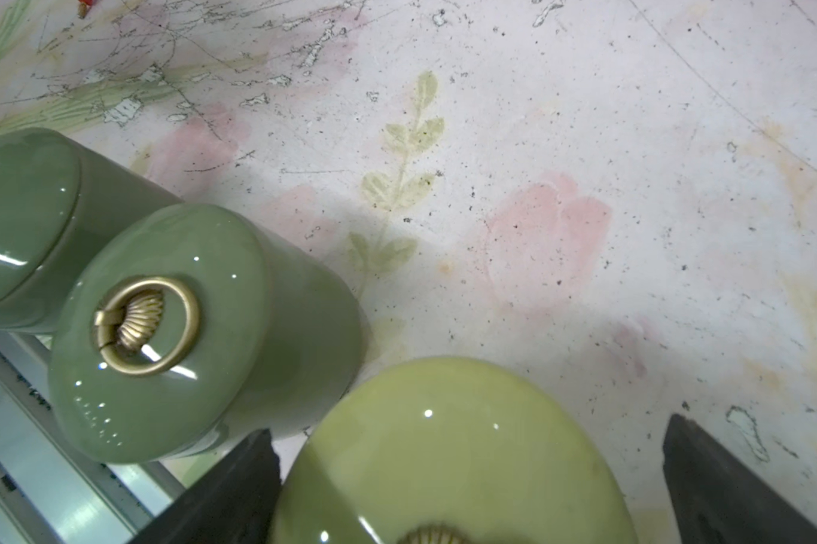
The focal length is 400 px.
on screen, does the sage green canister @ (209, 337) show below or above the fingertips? Above.
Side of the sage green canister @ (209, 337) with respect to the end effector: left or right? Left.
